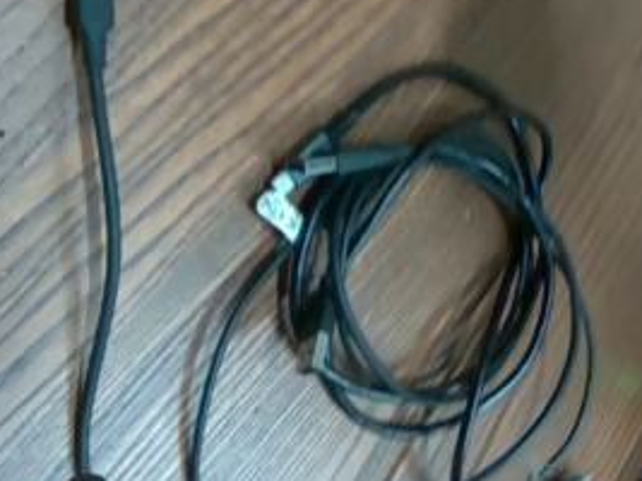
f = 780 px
Which one's further back, point x=111, y=381 or point x=539, y=90?
Answer: point x=539, y=90
Point x=155, y=335 is how far from the camera? Measure in cm.
Answer: 25.9
Please report the distance between the lens and point x=373, y=109. Measure in cm.
Answer: 30.1
depth from camera for point x=455, y=412
Measure in cm.
Answer: 35.1
